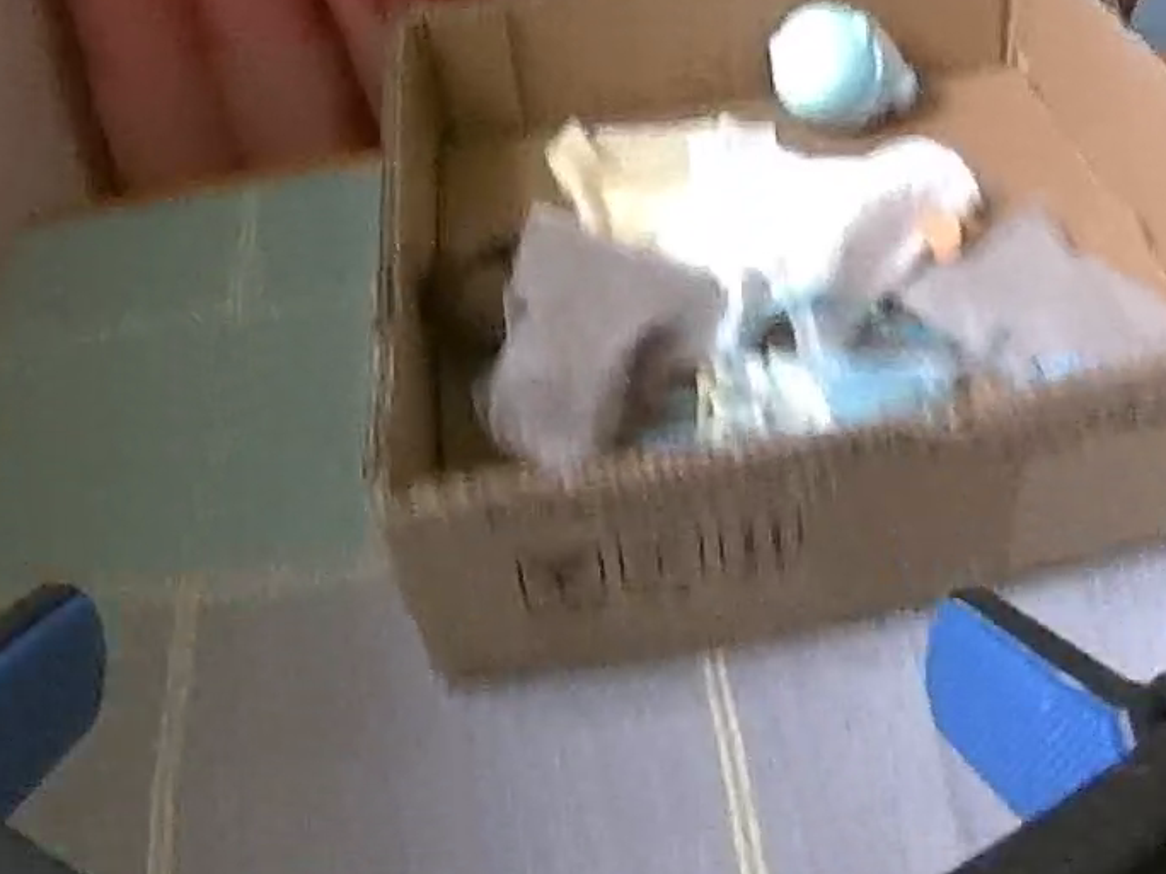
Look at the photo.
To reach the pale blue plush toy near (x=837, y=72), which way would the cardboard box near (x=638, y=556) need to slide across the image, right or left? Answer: right
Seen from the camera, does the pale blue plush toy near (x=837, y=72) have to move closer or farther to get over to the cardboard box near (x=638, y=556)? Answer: closer
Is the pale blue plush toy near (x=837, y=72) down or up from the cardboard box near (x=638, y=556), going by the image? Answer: up
